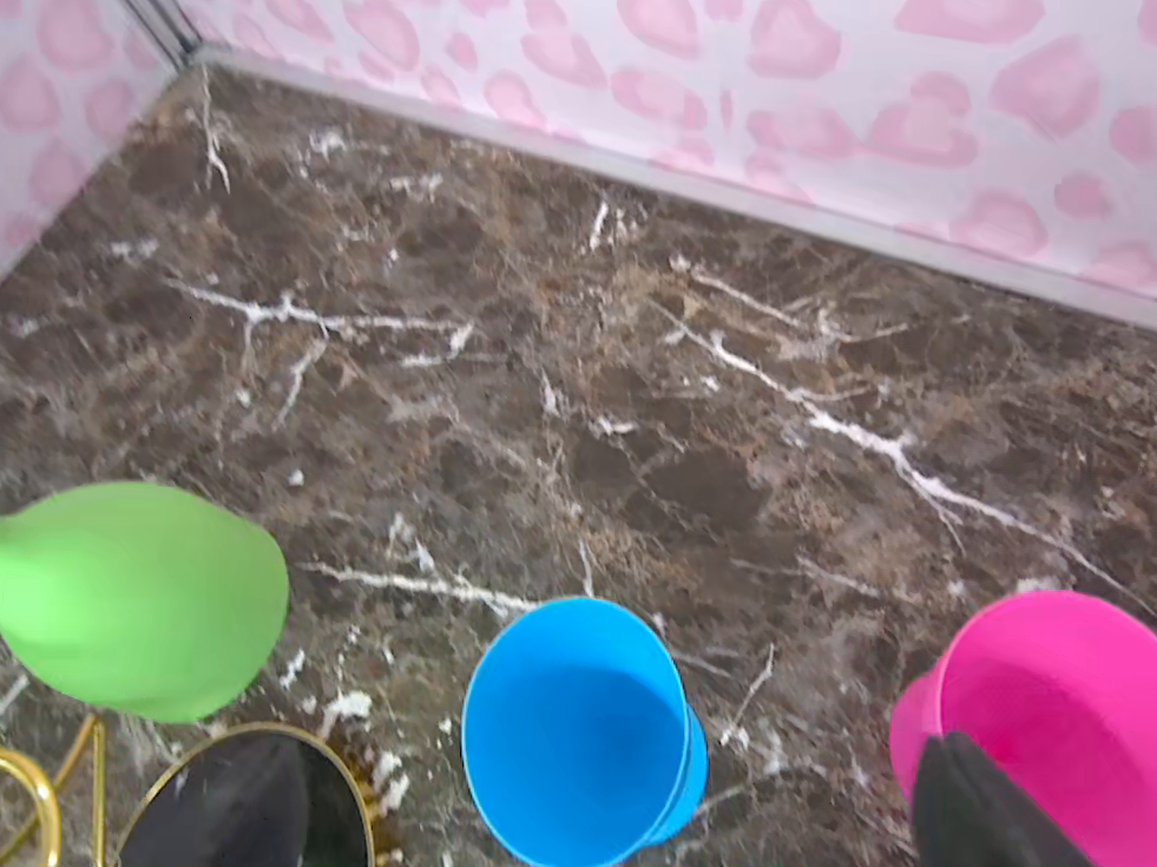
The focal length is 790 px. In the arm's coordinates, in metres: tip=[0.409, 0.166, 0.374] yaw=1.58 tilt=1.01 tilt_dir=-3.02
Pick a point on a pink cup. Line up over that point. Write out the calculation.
Pink cup: pixel (1069, 691)
Spot straight below the gripper: (725, 817)
Error right in the image ≈ 0.142 m
Error up in the image ≈ 0.038 m
Image right, in the arm's axes = (cos(yaw), sin(yaw)) = (cos(1.58), sin(1.58)) = (-0.009, 1.000)
Image up, in the arm's axes = (-sin(yaw), cos(yaw)) = (-1.000, -0.009)
Move = error right × image right + error up × image up = 0.142 × (-0.009, 1.000) + 0.038 × (-1.000, -0.009) = (-0.039, 0.142) m
Goal = tip + move = (0.409, 0.166) + (-0.039, 0.142) = (0.370, 0.308) m
Length of the move = √((-0.039)² + 0.142²) = 0.147 m
Already lined up (within 0.02 m)? 0.147 ≥ 0.02, so no
